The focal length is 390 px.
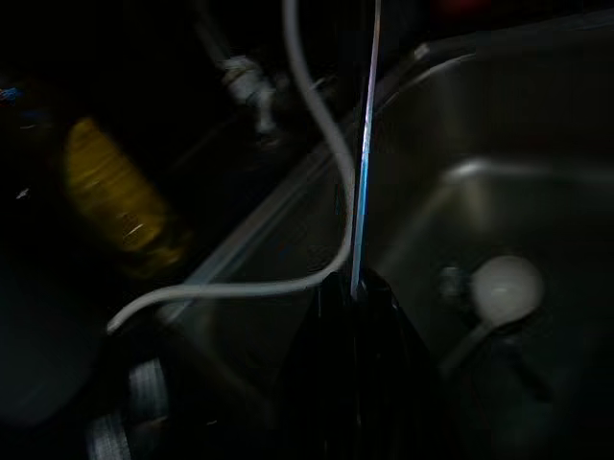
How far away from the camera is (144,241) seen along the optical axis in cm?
41.3

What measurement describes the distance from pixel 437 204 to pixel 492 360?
0.245m

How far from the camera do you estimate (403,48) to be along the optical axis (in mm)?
580

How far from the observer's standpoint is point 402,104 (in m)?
0.547

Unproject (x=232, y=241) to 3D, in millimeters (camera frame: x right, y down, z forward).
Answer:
(-86, 14, 432)

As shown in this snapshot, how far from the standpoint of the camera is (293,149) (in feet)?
1.612

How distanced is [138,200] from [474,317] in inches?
15.79

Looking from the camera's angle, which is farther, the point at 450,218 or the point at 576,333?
the point at 450,218

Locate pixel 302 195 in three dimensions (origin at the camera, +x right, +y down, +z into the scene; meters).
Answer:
(-0.009, -0.040, 0.469)

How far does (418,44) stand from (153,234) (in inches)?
18.14

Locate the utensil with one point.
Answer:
(364, 164)

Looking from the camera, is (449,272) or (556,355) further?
(449,272)

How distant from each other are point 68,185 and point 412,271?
16.38 inches

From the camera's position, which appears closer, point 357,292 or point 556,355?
point 357,292

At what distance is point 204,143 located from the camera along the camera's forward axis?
19.47 inches

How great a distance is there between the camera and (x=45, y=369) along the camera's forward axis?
1.018 ft

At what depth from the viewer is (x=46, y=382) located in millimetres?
312

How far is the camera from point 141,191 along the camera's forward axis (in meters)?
0.401
